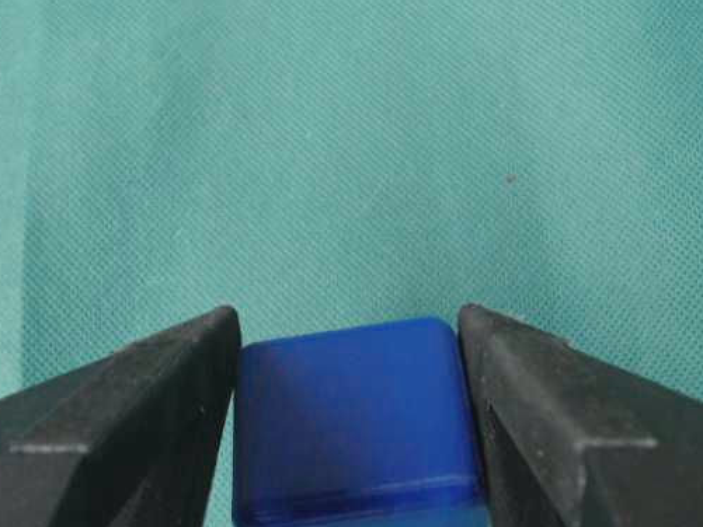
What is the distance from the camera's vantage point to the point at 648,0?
9.12 inches

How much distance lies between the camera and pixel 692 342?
0.687 feet

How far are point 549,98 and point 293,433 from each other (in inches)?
4.89

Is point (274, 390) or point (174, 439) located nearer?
point (174, 439)

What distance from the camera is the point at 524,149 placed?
22.5 cm

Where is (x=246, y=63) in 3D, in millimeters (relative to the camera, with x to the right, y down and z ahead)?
(-27, -51, 238)

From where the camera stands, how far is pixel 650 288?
21.3 cm

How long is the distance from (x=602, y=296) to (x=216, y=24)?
4.75 inches

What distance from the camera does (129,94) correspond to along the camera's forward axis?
0.782 ft

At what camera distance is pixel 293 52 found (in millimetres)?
237

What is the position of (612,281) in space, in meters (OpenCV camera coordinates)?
(0.061, 0.004, 0.215)

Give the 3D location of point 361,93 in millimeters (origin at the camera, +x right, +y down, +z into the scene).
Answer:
(2, -43, 232)

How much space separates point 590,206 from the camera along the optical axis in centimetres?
22.0

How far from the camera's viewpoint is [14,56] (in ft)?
0.802

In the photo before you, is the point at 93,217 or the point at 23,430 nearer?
the point at 23,430

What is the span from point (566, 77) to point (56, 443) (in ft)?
0.567

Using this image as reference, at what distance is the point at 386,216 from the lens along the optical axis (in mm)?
223

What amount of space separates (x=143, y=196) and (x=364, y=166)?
0.183 feet

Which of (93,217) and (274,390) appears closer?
(274,390)

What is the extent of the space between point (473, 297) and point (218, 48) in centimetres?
9.3

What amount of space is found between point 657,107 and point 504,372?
12.6cm

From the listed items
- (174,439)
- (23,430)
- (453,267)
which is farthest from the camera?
(453,267)

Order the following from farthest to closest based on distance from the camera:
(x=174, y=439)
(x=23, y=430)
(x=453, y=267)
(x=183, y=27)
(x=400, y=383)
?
1. (x=183, y=27)
2. (x=453, y=267)
3. (x=400, y=383)
4. (x=174, y=439)
5. (x=23, y=430)
